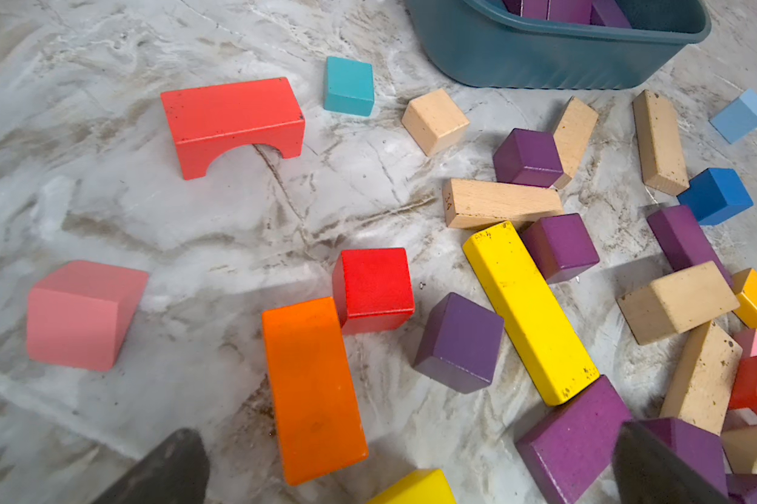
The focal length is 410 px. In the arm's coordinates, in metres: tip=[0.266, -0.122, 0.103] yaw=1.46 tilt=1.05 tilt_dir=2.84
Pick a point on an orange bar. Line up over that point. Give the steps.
Orange bar: at (313, 391)
Spot straight below the gripper: (359, 454)
Offset right in the picture ≈ -0.018 m
Offset up in the picture ≈ 0.019 m
Picture right, in the arm's axes = (cos(yaw), sin(yaw)) = (cos(1.46), sin(1.46)) = (0.111, 0.994)
Picture up, in the arm's axes = (-sin(yaw), cos(yaw)) = (-0.994, 0.111)
Move = offset right × picture right + offset up × picture up = -0.018 × (0.111, 0.994) + 0.019 × (-0.994, 0.111) = (-0.021, -0.016) m
New position = tip + move = (0.266, -0.122) + (-0.021, -0.016) = (0.245, -0.138) m
Distance to move = √((-0.021)² + (-0.016)²) = 0.026 m
Lined up to begin with (within 0.02 m)? 0.026 ≥ 0.02, so no
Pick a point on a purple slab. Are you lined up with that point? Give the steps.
Purple slab: at (571, 441)
Spot straight below the gripper: (359, 454)
Offset right in the picture ≈ 0.102 m
Offset up in the picture ≈ 0.006 m
Picture right, in the arm's axes = (cos(yaw), sin(yaw)) = (cos(1.46), sin(1.46)) = (0.111, 0.994)
Picture up, in the arm's axes = (-sin(yaw), cos(yaw)) = (-0.994, 0.111)
Move = offset right × picture right + offset up × picture up = 0.102 × (0.111, 0.994) + 0.006 × (-0.994, 0.111) = (0.005, 0.102) m
New position = tip + move = (0.266, -0.122) + (0.005, 0.102) = (0.271, -0.020) m
Distance to move = √(0.005² + 0.102²) = 0.102 m
Lined up (within 0.02 m)? 0.102 ≥ 0.02, so no
